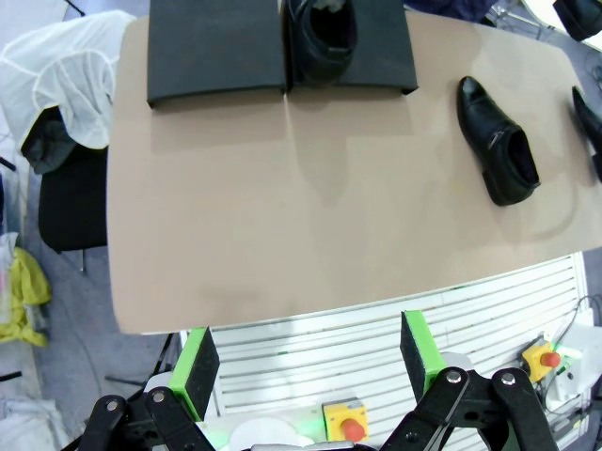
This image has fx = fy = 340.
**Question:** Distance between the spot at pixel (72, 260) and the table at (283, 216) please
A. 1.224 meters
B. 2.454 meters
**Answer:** A. 1.224 meters

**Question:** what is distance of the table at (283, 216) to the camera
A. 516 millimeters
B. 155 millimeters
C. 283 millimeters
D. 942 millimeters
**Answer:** A. 516 millimeters

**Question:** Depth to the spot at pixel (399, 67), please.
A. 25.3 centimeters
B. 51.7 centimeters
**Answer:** B. 51.7 centimeters

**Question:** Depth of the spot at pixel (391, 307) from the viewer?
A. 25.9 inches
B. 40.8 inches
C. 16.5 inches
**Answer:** A. 25.9 inches

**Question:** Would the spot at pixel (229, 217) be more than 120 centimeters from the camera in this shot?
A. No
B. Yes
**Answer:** A. No

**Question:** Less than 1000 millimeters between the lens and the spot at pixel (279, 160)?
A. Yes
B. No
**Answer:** A. Yes

